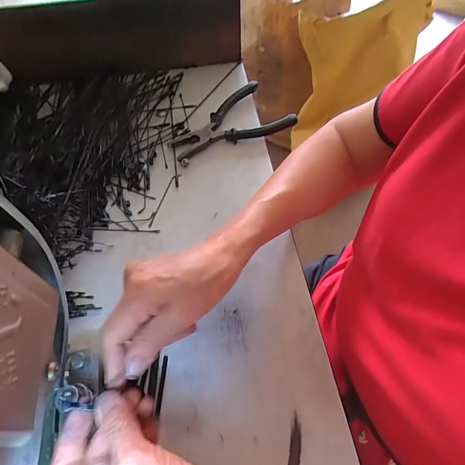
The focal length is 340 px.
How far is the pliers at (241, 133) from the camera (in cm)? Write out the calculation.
Opposite edges: (177, 159), (297, 115)
True size across the line of sight: about 18.1 cm
Size in pixels = sqrt((297 - 177)^2 + (159 - 115)^2) = 128 px
Distance = focal length * true size / size in pixels = 340 * 18.1 / 128 = 48.1 cm
